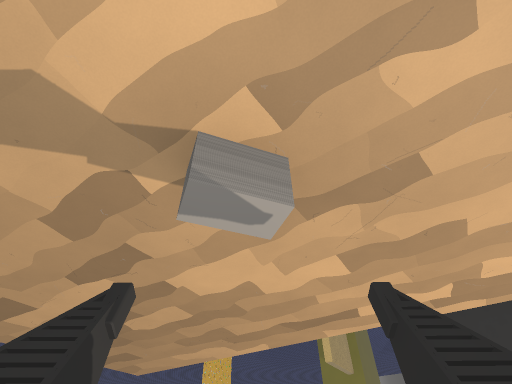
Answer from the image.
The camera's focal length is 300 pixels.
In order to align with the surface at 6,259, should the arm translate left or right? I'd say left.
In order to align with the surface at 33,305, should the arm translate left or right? I'd say left.
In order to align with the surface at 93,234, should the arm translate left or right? I'd say left.
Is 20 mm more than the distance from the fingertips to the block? no
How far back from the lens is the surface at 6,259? Approximately 218 mm.
